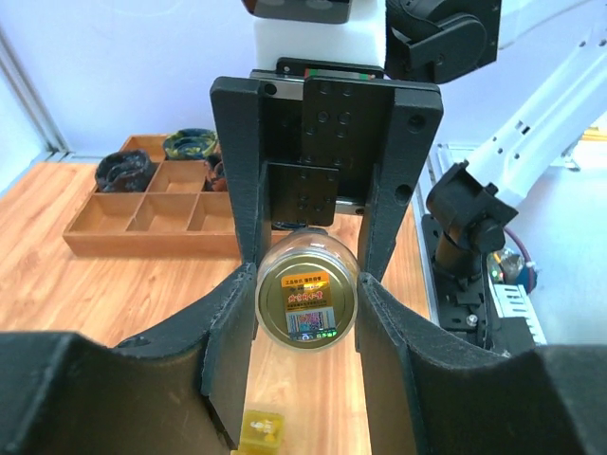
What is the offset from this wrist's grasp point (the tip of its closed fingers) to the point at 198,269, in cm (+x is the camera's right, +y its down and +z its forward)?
(-15.4, 3.6, 36.8)

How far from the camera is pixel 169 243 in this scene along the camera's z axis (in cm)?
51.1

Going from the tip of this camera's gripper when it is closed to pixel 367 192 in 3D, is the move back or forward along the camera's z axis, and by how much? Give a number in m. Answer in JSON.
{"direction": "forward", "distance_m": 0.064}

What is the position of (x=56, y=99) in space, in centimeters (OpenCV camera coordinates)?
(-50.0, -26.1, 72.3)

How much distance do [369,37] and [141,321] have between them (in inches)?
16.93

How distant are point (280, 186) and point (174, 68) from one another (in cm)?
57.4

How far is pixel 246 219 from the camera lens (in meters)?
0.18

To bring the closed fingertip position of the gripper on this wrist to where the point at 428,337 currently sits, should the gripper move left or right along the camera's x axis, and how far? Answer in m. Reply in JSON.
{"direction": "right", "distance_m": 0.027}

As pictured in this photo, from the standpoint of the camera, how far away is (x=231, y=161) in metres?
0.17

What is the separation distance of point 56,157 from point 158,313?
523 mm

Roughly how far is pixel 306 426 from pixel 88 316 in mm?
307

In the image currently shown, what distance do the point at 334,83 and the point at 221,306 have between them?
0.361 ft

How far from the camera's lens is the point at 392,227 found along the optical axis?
177mm

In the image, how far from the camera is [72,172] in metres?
0.69

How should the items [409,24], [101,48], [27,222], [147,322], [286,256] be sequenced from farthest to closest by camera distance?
[101,48] → [27,222] → [147,322] → [409,24] → [286,256]

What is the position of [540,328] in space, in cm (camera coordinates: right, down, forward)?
(27.7, 11.7, 44.0)

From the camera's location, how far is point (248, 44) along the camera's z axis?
621 mm

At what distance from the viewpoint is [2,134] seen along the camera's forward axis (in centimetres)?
67.6

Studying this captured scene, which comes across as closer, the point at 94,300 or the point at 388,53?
the point at 388,53

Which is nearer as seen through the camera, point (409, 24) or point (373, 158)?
point (373, 158)

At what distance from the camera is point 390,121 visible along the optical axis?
0.16 m

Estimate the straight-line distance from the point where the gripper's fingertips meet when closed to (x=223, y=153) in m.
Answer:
0.07

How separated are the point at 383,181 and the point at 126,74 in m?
0.68

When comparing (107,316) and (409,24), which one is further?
(107,316)

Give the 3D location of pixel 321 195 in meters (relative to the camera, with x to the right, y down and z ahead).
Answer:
(0.007, -0.020, 0.210)

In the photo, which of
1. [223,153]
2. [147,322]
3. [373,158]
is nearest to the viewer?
[223,153]

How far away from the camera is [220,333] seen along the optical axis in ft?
0.27
